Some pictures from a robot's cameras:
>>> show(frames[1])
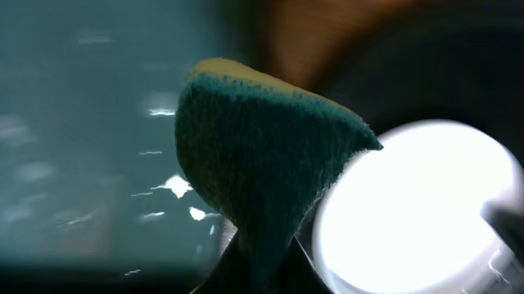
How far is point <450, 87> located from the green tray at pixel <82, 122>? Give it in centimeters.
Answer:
28.5
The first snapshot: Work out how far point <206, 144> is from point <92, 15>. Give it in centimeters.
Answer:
15.6
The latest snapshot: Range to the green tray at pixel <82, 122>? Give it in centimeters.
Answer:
18.6
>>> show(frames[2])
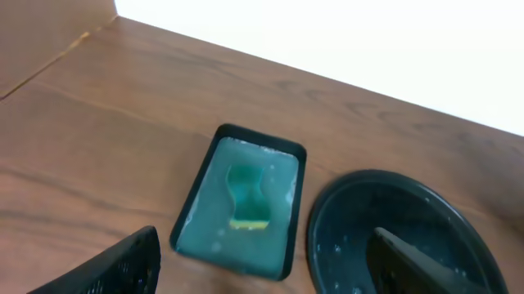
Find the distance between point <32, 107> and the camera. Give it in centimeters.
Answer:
52.8
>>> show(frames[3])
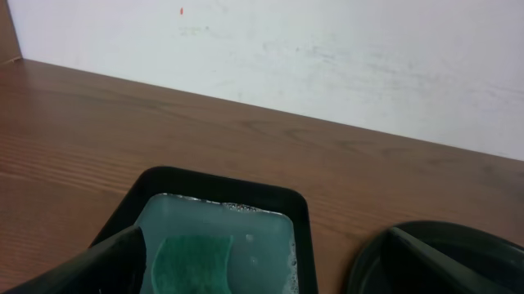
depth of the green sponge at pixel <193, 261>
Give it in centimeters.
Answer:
22.8
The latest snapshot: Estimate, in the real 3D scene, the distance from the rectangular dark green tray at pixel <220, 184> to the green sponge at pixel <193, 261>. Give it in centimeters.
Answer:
10.4
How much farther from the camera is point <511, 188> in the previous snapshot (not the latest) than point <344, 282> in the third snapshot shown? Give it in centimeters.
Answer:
37.1
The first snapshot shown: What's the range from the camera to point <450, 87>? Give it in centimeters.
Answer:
21.6
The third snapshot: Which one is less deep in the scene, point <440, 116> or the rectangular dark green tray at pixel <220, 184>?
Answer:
rectangular dark green tray at pixel <220, 184>
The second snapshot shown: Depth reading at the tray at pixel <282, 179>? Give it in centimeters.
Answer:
52.9
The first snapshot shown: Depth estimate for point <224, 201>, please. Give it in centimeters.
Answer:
7.6
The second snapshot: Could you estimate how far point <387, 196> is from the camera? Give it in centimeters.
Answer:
54.8
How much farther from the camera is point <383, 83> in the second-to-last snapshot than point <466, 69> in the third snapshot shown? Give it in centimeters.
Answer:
21.5
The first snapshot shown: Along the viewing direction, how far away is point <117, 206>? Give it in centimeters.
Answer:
20.4
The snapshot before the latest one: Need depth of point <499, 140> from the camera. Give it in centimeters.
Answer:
75.8
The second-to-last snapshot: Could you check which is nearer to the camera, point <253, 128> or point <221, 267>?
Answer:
point <221, 267>
